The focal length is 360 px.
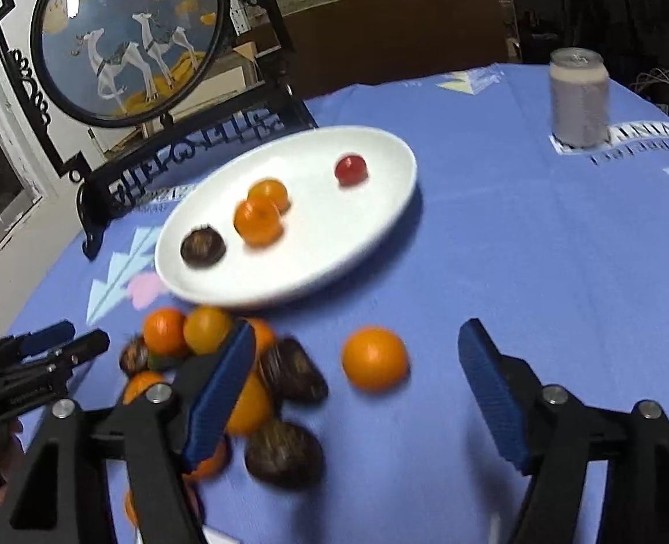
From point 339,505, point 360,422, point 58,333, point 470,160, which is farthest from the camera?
point 470,160

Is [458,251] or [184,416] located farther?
[458,251]

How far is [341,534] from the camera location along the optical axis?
0.465 ft

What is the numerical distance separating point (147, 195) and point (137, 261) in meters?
0.181

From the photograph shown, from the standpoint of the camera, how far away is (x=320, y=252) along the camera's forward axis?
282mm

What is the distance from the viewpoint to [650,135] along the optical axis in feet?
0.778

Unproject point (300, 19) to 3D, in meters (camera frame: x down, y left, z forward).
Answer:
(-0.816, 0.124, 0.947)

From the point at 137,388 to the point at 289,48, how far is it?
1.422ft

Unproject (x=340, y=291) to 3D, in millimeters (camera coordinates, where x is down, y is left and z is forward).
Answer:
(14, -4, 255)

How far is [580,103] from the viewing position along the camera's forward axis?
0.789 feet

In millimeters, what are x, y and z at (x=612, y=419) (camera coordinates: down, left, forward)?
(41, -69, 65)

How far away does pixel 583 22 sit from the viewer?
60.1 centimetres

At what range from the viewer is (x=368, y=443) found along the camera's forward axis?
0.570 ft

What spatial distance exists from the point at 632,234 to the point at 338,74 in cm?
108.6

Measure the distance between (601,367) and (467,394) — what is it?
0.077 meters

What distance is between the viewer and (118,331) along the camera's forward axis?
30.2 cm

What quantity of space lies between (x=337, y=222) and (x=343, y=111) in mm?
274

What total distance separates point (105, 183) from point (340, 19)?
0.888 metres

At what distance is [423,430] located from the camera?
0.169 meters

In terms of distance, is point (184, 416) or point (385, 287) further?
point (385, 287)

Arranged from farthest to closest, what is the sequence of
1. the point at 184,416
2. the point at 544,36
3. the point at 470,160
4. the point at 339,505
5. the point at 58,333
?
the point at 544,36 > the point at 470,160 > the point at 58,333 > the point at 339,505 > the point at 184,416

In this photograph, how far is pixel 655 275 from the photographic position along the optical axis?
16.1cm

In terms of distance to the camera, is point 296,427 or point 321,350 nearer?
point 296,427
